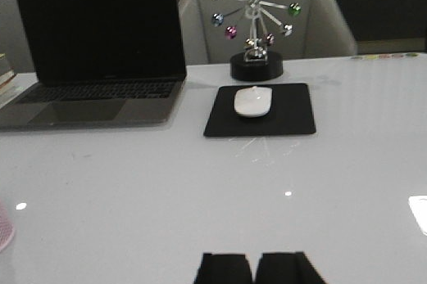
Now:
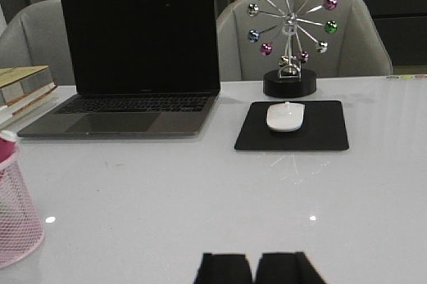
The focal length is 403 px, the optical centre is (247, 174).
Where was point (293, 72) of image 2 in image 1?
[259, 55]
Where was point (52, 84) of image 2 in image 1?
[11, 73]
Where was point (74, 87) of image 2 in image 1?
[34, 74]
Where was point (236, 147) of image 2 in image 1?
[205, 134]
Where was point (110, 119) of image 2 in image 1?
[74, 109]
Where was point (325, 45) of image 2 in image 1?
[290, 28]
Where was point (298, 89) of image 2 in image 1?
[265, 72]
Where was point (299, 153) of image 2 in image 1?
[268, 137]
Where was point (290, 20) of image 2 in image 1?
[253, 3]
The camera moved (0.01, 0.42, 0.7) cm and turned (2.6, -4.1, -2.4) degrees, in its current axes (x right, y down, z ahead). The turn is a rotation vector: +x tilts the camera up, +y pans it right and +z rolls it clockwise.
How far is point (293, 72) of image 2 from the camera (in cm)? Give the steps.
Match in image 1: (259, 55)
Lens distortion: small
Corrected for the turn = (259, 55) rotated by (-2.6, 4.1, 2.4) degrees = (292, 75)
Parallax in y = 75 − 72 = 3 px, too small to triangulate
Depth by eye ≈ 77.6 cm
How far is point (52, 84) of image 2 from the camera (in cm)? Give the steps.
Match in image 1: (11, 73)
Lens distortion: small
Corrected for the turn = (11, 73) rotated by (-2.6, 4.1, 2.4) degrees = (54, 87)
Parallax in y = 87 − 84 = 3 px, too small to triangulate
Depth by eye ≈ 83.5 cm
